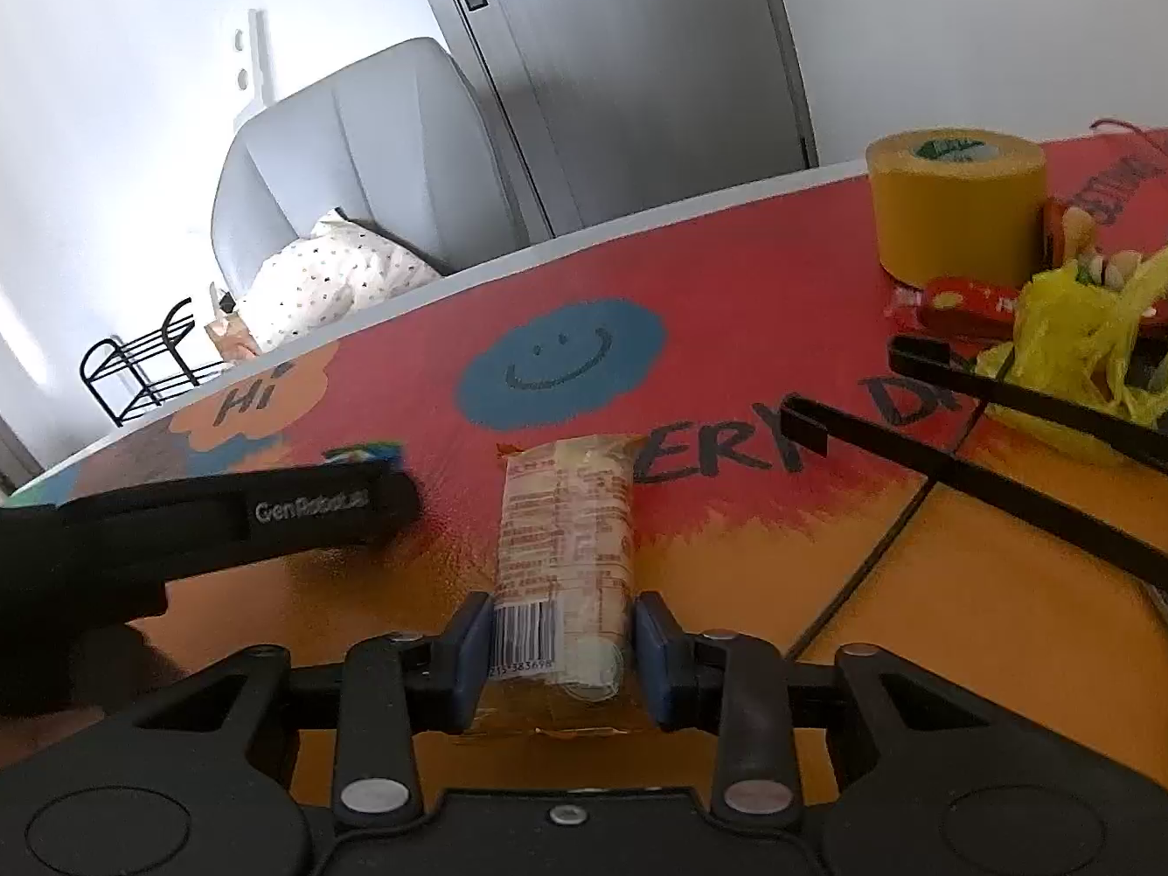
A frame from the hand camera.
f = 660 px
Width-wise, the orange-and-white wrapped snack bar comes in at 3 cm.
distance from the yellow tape roll near (958,204) to the red snack wrapper near (962,302) is roughly 4 cm
Judging by eye, the yellow tape roll is 20 cm from the camera.
Of the red snack wrapper and the yellow plastic bag, the camera is closer to the yellow plastic bag.
